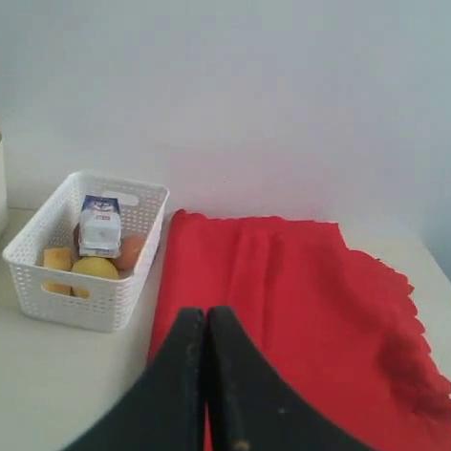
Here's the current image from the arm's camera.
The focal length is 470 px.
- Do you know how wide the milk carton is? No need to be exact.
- 0.05 m
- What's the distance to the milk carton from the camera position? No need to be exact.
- 0.57 m
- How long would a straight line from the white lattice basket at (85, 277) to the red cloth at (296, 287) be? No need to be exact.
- 0.28 m
